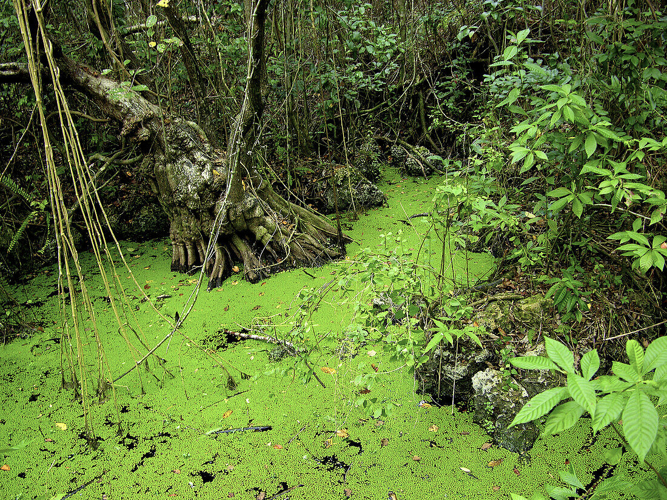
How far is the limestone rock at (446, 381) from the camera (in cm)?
223.6
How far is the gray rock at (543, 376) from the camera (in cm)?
205.1
